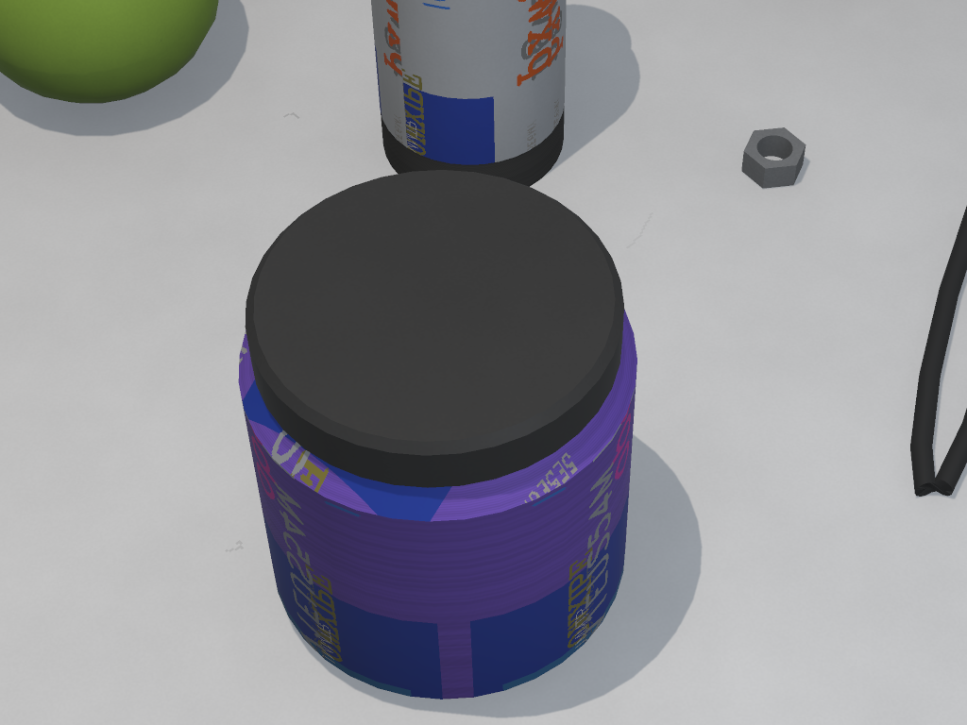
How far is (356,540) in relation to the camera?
414mm

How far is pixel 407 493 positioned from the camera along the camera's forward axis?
403 millimetres

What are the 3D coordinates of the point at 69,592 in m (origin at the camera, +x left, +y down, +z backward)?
(0.104, 0.057, -0.487)

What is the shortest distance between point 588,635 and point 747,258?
0.454 ft

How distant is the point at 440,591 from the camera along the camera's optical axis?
1.389 feet

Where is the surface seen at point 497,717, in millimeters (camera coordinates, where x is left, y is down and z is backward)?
(-3, 84, -462)

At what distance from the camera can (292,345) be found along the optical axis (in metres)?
0.408

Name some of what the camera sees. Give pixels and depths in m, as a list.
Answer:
- nut [773,147]: 0.578 m

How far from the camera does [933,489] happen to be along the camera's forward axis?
499mm

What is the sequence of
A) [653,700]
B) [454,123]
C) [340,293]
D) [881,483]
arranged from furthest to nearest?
[454,123] > [881,483] > [653,700] > [340,293]

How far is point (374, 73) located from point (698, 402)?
0.528 ft

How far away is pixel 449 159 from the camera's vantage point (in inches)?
22.01

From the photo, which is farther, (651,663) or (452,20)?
(452,20)

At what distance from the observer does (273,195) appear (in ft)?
1.885

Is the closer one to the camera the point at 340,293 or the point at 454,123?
the point at 340,293

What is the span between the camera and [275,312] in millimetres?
414

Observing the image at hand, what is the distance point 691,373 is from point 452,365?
140mm

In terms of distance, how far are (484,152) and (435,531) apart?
0.178 metres
